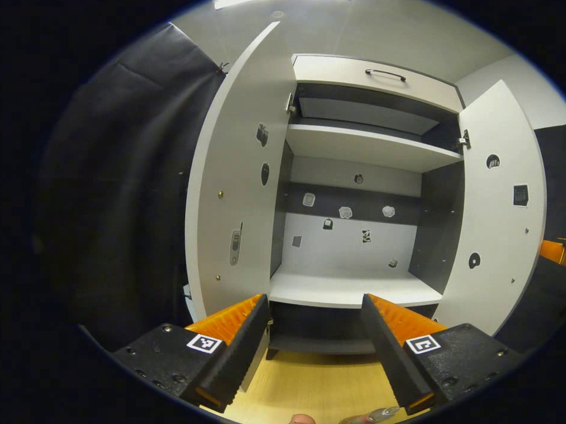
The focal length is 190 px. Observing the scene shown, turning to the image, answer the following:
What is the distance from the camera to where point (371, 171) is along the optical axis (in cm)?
62.8

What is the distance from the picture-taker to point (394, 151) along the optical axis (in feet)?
1.461

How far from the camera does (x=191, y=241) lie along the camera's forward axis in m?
0.158

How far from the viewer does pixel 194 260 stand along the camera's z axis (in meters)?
0.158

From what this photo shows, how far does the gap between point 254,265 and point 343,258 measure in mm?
445

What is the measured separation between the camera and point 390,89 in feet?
1.112

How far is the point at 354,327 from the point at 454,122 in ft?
2.692

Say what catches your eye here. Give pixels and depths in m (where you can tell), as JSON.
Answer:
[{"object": "bottle", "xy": [374, 417]}, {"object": "cabinet", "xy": [353, 175], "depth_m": 0.645}]

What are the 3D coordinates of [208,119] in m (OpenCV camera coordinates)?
(-0.076, -0.099, 0.154)

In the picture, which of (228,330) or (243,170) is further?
(243,170)

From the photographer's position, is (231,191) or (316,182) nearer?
(231,191)

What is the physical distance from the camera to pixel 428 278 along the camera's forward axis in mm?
441

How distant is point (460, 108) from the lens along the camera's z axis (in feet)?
0.938

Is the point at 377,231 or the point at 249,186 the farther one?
the point at 377,231

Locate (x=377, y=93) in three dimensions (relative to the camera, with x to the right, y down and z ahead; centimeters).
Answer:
(23.2, -36.9, 37.3)

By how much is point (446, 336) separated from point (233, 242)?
0.771 feet

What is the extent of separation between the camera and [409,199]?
23.42 inches

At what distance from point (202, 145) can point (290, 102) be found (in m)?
0.341
